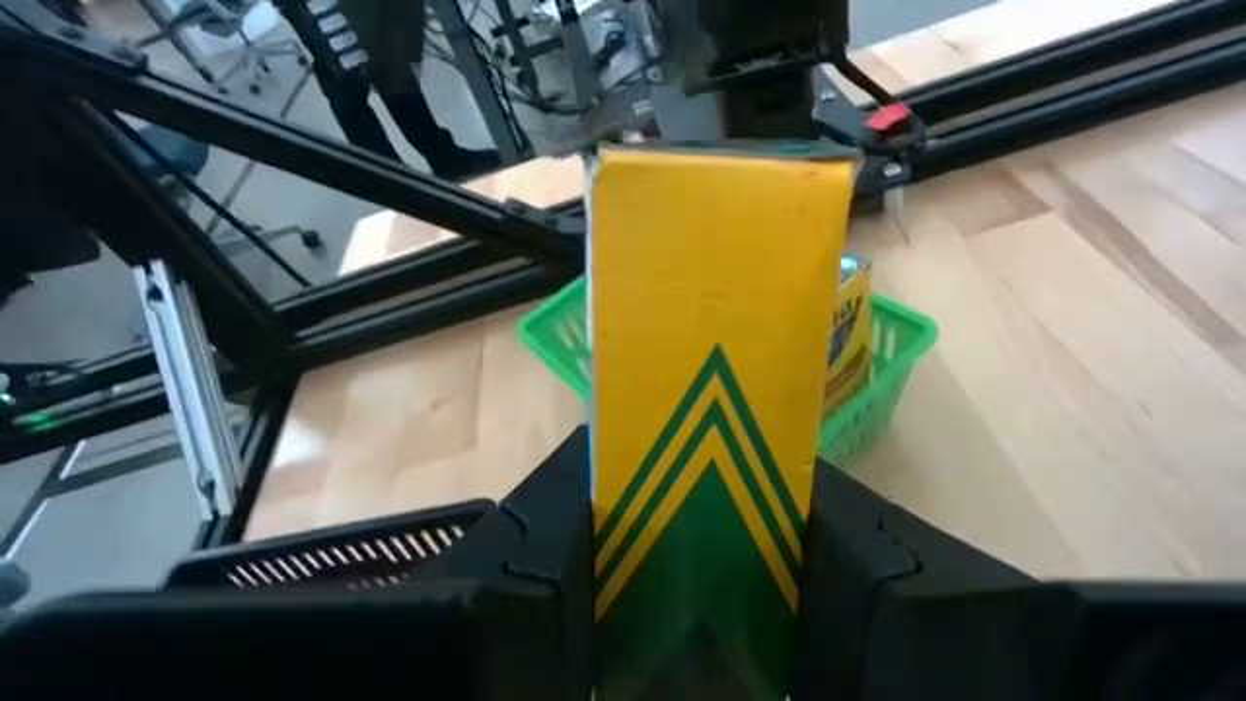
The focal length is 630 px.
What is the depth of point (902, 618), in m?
0.056
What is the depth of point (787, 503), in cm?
7.5
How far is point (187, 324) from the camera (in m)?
0.369
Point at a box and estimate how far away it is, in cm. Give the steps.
Location: (717, 398)
Edge pixels: (593, 421), (821, 426)
Size in pixels = sqrt((821 - 593)^2 + (426 - 421)^2) = 228 px
Physical size ≈ 2.6 cm
Depth = focal length * physical size / size in pixels = 630 * 2.6 / 228 = 7.2 cm
